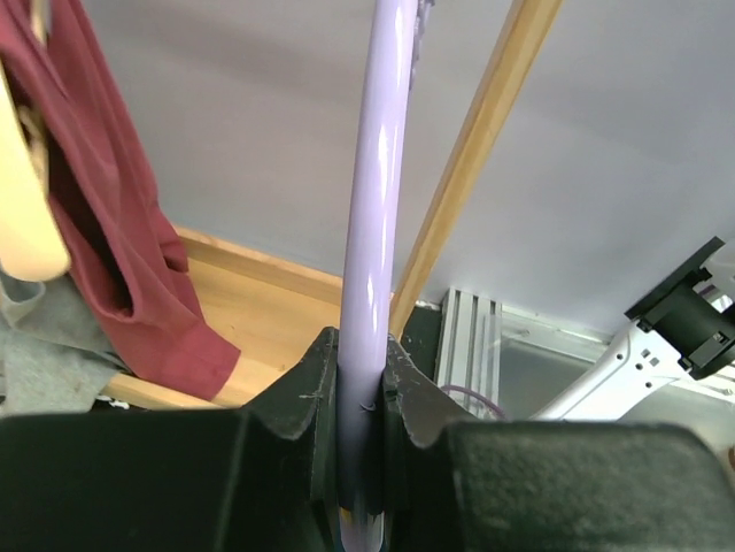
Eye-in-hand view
Operator: How much extra depth does point 272,289 have over point 691,186?
Robot: 15.5 cm
Operator: If I'm looking through this camera, how far away is point 121,269?
Robot: 31.9 cm
Operator: I want to know how far point 159,400 is from the camera.
Robot: 49.4 cm
Operator: Say the depth of point 271,73.
Robot: 49.6 cm
